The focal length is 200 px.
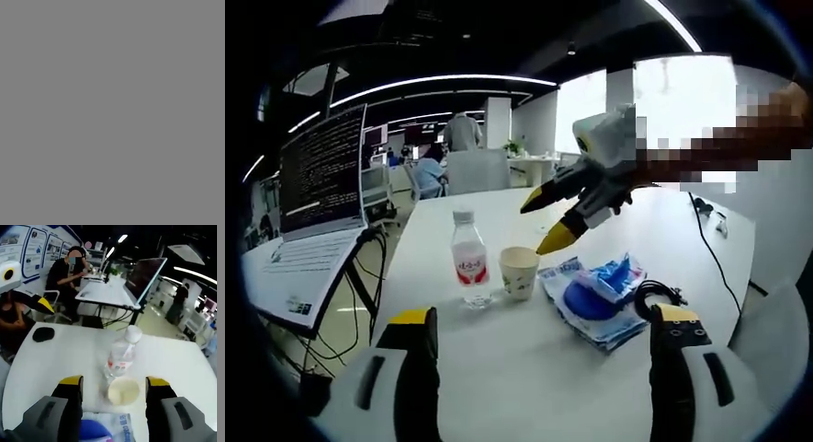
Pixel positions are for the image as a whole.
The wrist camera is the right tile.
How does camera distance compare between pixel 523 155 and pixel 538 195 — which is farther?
pixel 523 155

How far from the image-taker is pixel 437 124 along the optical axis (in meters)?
2.69

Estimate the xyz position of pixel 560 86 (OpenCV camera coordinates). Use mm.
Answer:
(530, -3373, 3762)

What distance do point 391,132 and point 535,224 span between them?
6.79m

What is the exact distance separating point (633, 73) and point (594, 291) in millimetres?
3478

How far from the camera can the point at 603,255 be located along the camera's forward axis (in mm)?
489

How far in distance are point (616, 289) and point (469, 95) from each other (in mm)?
6052

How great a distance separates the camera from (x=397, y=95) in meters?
3.03

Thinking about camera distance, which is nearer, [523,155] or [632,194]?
[632,194]

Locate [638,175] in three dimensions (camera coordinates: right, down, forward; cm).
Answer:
(12.6, -6.4, 21.5)

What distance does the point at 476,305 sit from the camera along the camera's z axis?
30.9 centimetres

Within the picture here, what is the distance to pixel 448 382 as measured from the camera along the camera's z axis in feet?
0.58

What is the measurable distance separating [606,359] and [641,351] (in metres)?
0.06

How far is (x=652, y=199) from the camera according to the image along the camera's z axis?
1.09m

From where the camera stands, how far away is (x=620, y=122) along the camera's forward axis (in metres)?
0.17

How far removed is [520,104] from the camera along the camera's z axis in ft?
18.40

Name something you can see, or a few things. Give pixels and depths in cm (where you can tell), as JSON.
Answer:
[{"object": "white table", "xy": [528, 359], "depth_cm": 22.9}, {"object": "clear water bottle", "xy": [469, 260]}, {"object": "stand", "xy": [358, 283]}, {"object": "paper cup", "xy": [519, 270], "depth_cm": 30.3}, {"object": "coiled black cable", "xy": [657, 295]}]

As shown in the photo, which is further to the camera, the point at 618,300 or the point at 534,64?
the point at 534,64
